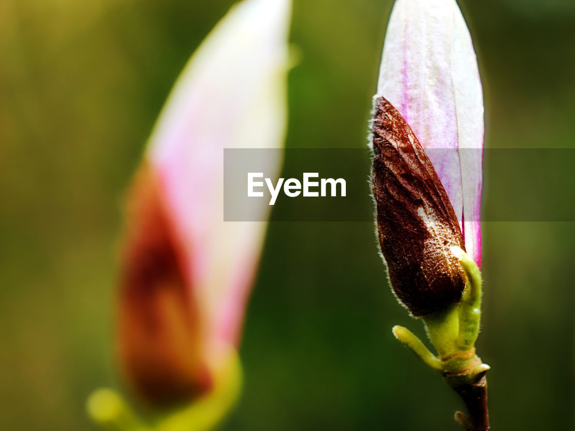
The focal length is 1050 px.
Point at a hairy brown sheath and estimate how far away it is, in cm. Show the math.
Pixel: (157, 303)
Edge pixels: (141, 167), (169, 404)
Span in pixels = √((169 - 141)² + (404 - 167)²) = 239 px
Actual span ≈ 3.0 cm
Distance = focal length × actual span / span in pixels = 1050 × 3.0 / 239 = 13.2 cm
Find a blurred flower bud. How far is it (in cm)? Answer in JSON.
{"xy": [187, 203], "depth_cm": 13.5}
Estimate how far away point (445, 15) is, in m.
0.09
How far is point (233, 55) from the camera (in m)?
0.14
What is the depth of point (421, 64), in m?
0.09
